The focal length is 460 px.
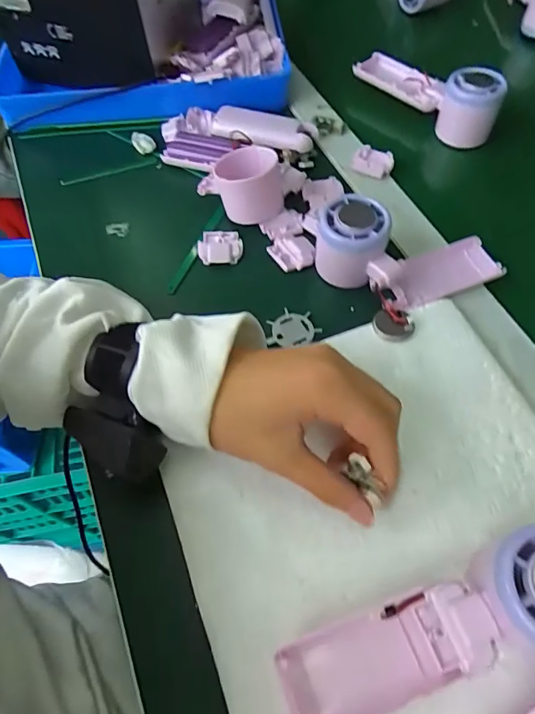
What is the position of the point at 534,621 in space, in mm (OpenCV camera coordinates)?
(122, 121, 211)

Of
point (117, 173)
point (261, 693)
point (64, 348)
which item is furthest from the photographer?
point (117, 173)

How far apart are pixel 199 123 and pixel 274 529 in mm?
419

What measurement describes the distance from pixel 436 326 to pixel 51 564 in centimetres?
49.4

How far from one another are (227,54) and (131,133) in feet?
0.422

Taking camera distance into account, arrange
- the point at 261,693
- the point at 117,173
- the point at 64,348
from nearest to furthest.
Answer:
1. the point at 261,693
2. the point at 64,348
3. the point at 117,173

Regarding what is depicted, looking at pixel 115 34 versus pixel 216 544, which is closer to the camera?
pixel 216 544

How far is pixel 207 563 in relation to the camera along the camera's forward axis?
0.273 meters

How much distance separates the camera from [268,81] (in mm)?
464

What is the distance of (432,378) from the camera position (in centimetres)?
32.7

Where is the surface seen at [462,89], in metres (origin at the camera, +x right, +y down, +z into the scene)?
(0.188, -0.258, 0.444)

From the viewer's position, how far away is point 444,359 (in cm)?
33.4

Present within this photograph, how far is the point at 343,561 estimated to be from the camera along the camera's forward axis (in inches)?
10.35

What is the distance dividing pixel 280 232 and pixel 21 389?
24.8cm

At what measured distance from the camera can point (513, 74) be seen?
1.971ft

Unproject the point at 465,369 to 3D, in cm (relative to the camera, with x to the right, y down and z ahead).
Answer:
(14.2, 0.9, 33.0)

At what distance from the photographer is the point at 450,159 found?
48.8 centimetres

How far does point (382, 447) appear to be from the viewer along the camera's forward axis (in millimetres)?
244

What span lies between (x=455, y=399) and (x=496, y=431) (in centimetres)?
3.2

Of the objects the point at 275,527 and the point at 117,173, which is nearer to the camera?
the point at 275,527

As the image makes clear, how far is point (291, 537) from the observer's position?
10.64 inches

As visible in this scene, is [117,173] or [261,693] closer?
[261,693]

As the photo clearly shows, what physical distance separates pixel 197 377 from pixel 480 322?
238 millimetres
